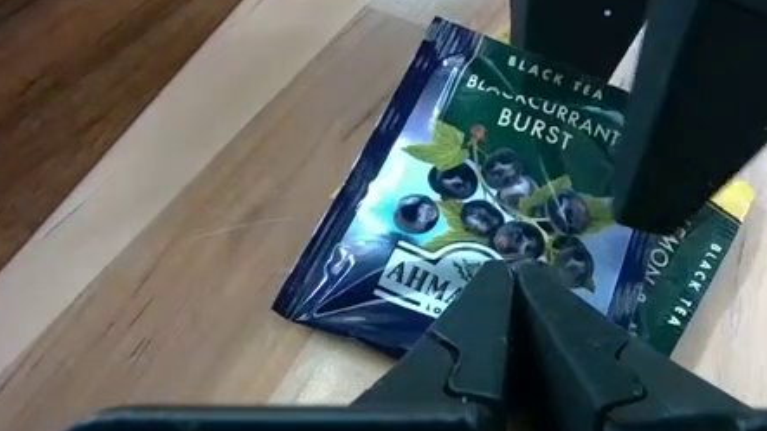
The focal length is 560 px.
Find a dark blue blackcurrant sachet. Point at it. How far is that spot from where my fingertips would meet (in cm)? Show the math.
Where the fingertips would meet: pixel (519, 294), depth ≈ 11.0 cm
Dark blue blackcurrant sachet: pixel (480, 184), depth ≈ 10.7 cm
Forward = object depth − fingertip depth = 10.7 − 11.0 = -0.3 cm
Right of the fingertips ≈ -0.8 cm
Down from the fingertips ≈ -2.1 cm
Total distance = √(forward² + right² + down²) = √((-0.3)² + (-0.8)² + (-2.1)²) = 2.3 cm
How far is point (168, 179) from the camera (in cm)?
11.2
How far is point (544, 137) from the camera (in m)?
0.112
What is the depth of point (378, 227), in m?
0.104
